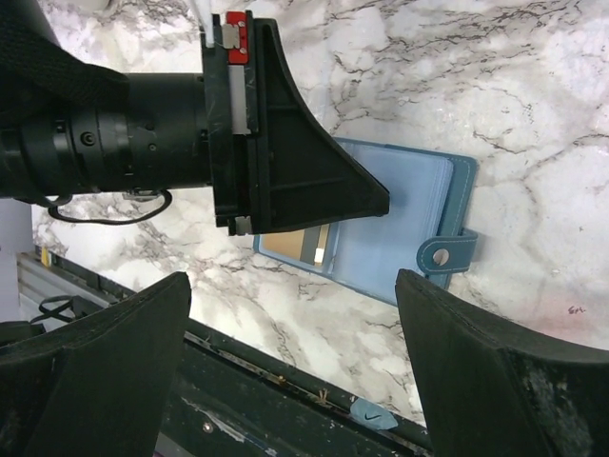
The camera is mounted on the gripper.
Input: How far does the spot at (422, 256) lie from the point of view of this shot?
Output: About 19.9 cm.
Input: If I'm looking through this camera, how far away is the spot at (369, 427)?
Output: Depth: 29.3 cm.
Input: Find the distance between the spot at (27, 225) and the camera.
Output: 62.0 cm or so.
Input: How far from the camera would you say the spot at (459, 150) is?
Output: Roughly 22.4 cm.
